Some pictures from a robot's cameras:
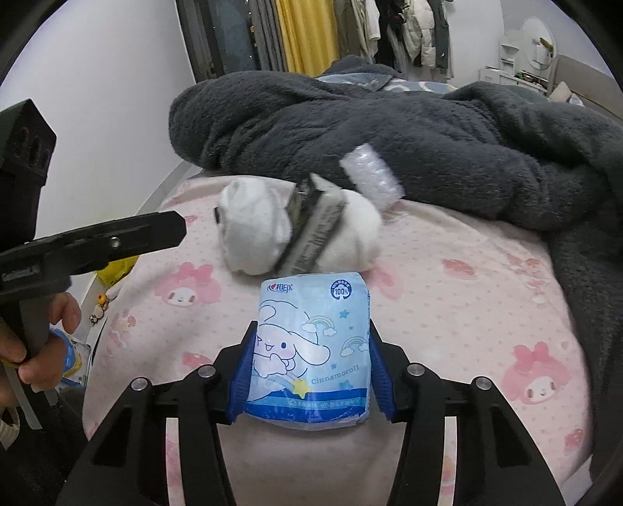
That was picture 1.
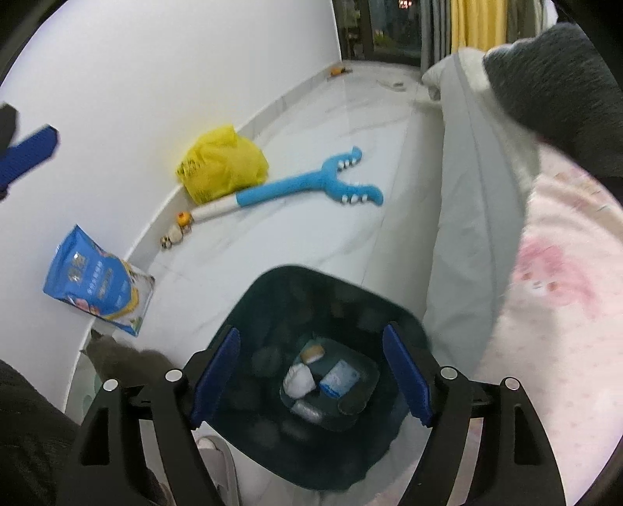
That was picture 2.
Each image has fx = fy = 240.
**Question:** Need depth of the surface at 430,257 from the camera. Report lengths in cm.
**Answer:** Roughly 56.4 cm

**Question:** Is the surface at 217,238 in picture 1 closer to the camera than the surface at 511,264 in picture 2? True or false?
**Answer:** False

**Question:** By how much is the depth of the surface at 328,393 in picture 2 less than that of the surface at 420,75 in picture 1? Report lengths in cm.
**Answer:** 99.8 cm

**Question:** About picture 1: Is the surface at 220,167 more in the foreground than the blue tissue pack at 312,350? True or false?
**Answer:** False

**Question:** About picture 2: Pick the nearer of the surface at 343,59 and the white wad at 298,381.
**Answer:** The white wad at 298,381

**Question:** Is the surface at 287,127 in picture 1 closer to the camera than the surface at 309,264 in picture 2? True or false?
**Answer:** True

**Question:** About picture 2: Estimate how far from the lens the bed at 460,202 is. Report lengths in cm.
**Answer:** Roughly 25.5 cm

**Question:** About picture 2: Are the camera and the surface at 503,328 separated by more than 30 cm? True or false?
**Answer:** False

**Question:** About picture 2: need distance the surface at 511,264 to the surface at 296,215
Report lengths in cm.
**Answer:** Roughly 63.8 cm

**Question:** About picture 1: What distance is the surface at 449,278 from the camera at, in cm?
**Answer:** Roughly 16.0 cm

